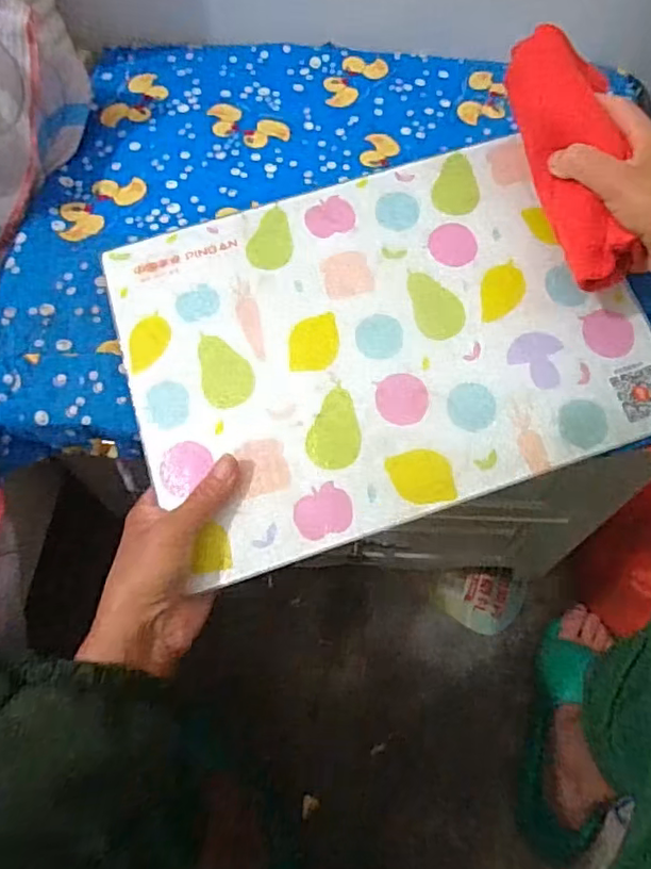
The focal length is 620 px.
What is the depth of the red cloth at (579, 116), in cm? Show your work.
Edge pixels: (537, 27), (621, 279)
True size ≈ 17.4 cm
Apparent size = √((621 − 537)² + (279 − 27)²) = 266 px
Distance from the camera = focal length × true size ÷ apparent size = 620 × 17.4 ÷ 266 = 40.6 cm
